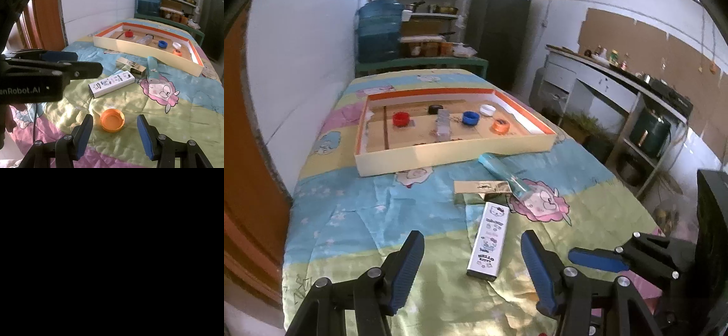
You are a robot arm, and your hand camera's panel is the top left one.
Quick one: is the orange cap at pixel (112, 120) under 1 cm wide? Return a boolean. false
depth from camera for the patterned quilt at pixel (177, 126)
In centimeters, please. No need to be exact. Around 13 cm.
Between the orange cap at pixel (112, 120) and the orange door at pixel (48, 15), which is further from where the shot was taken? Probably the orange door.
